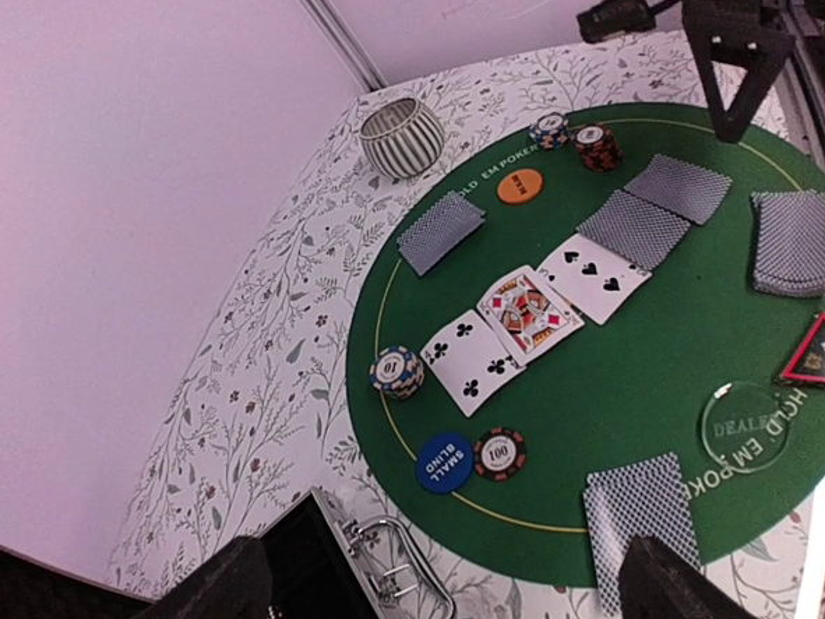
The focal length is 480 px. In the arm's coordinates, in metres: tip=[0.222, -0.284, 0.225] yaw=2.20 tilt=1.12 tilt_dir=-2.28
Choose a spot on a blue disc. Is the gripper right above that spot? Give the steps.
Blue disc: at (444, 463)
Going straight down, the gripper lands at: (594, 594)
Offset right in the image ≈ -0.101 m
Offset up in the image ≈ 0.106 m
Image right, in the arm's axes = (cos(yaw), sin(yaw)) = (cos(2.20), sin(2.20)) = (-0.589, 0.808)
Image up, in the arm's axes = (-sin(yaw), cos(yaw)) = (-0.808, -0.589)
Move = offset right * image right + offset up * image up = -0.101 * (-0.589, 0.808) + 0.106 * (-0.808, -0.589) = (-0.026, -0.144) m
Goal = tip + move = (0.222, -0.284) + (-0.026, -0.144) = (0.196, -0.428) m
Length of the move = sqrt((-0.026)^2 + (-0.144)^2) = 0.146 m
Lined up (within 0.02 m)? 0.146 >= 0.02, so no
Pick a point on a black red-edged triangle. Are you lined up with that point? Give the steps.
Black red-edged triangle: at (824, 359)
Going straight down, the gripper lands at: (594, 594)
Offset right in the image ≈ 0.180 m
Offset up in the image ≈ 0.111 m
Image right, in the arm's axes = (cos(yaw), sin(yaw)) = (cos(2.20), sin(2.20)) = (-0.589, 0.808)
Image up, in the arm's axes = (-sin(yaw), cos(yaw)) = (-0.808, -0.589)
Move = offset right * image right + offset up * image up = 0.180 * (-0.589, 0.808) + 0.111 * (-0.808, -0.589) = (-0.196, 0.080) m
Goal = tip + move = (0.222, -0.284) + (-0.196, 0.080) = (0.026, -0.204) m
Length of the move = sqrt((-0.196)^2 + 0.080^2) = 0.212 m
Lined up (within 0.02 m)? 0.212 >= 0.02, so no
